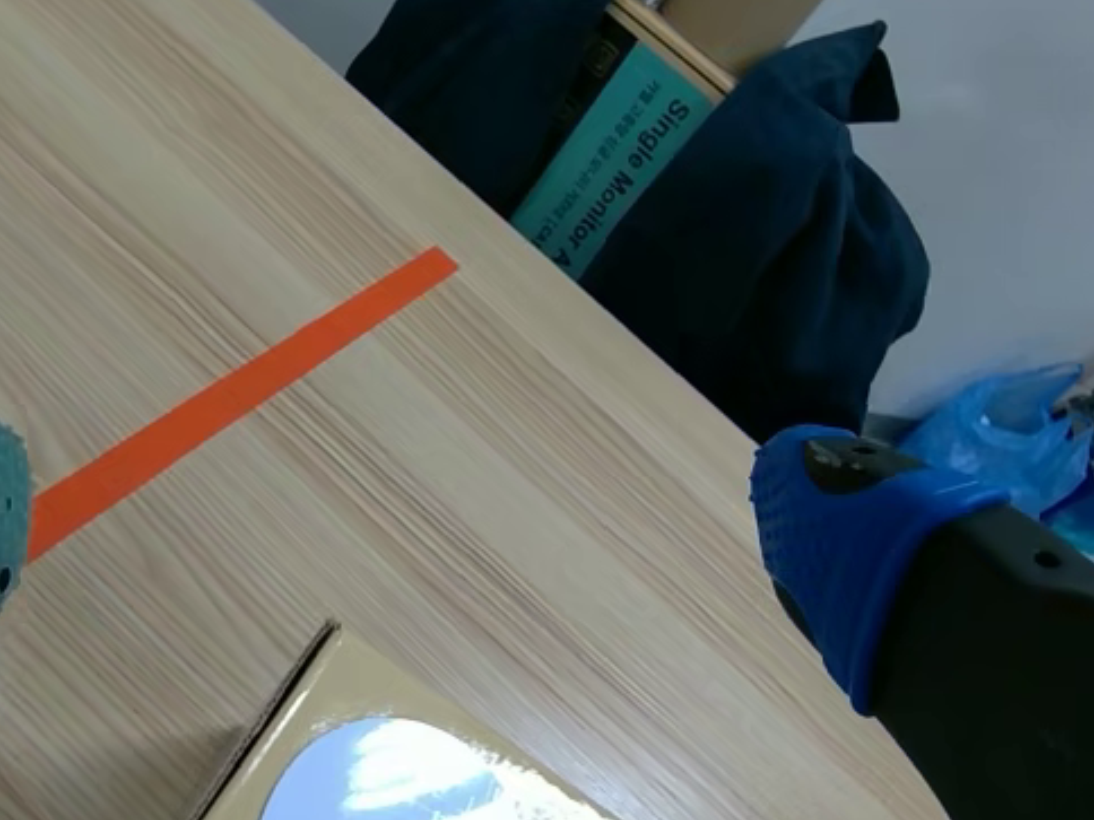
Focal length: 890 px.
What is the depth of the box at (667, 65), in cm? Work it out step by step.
Physical span ~ 8.5 cm
Endpoints: (607, 13), (713, 105)
Span in pixels = sqrt((713 - 607)**2 + (105 - 13)**2) = 140 px
Depth = focal length * physical span / span in pixels = 890 * 8.5 / 140 = 54.0 cm
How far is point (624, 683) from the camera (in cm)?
39.7
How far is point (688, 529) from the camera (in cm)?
46.6
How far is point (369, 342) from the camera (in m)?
0.444
